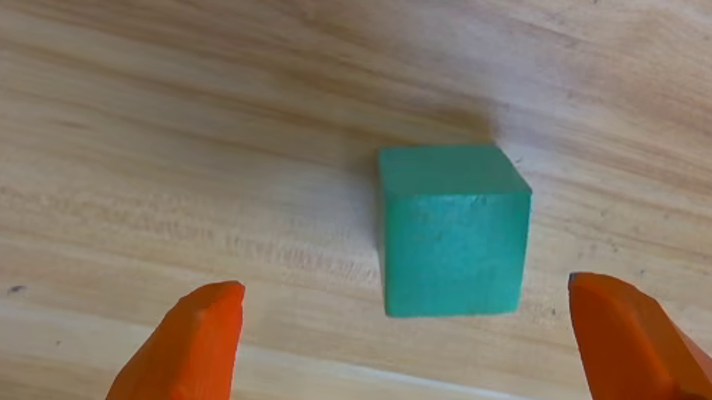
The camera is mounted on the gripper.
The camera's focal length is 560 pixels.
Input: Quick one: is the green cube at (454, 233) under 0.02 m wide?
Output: No.
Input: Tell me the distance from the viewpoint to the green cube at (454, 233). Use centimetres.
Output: 15.6 cm.
